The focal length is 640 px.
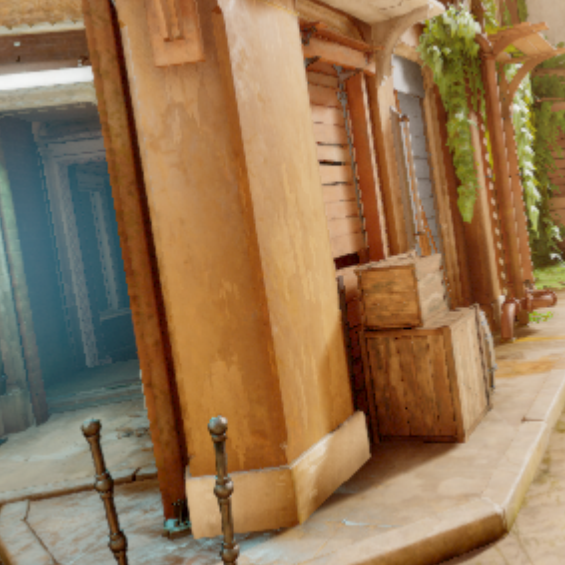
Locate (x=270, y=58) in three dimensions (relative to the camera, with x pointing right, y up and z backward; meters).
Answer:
(-0.06, 1.63, -4.66)

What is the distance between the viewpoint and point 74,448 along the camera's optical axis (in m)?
7.30

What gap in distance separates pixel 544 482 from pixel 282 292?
2.38m

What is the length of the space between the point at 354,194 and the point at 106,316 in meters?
8.93

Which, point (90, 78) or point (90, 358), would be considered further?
point (90, 358)

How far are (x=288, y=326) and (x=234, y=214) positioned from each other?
2.87 ft

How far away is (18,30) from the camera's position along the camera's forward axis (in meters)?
7.67

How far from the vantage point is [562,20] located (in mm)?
13422

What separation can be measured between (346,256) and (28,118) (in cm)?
564

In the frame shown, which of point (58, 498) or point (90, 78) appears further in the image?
point (90, 78)

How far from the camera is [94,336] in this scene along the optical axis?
35.6 ft

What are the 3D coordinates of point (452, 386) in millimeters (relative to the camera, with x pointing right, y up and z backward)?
(1413, -852, -5170)

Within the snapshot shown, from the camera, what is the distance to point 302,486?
455 centimetres

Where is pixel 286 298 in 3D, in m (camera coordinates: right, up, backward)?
(0.06, -0.10, -4.62)

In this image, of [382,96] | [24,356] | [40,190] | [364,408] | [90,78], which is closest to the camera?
[364,408]

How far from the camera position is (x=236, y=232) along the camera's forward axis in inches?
172

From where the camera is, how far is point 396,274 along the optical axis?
5.39m

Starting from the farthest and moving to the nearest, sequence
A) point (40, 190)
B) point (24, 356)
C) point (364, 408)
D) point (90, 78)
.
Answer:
1. point (40, 190)
2. point (24, 356)
3. point (90, 78)
4. point (364, 408)

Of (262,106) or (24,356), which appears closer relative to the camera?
(262,106)

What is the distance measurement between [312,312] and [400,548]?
176cm

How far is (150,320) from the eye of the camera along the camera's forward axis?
4792mm

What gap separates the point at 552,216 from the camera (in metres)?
13.3

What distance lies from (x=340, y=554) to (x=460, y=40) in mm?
7069
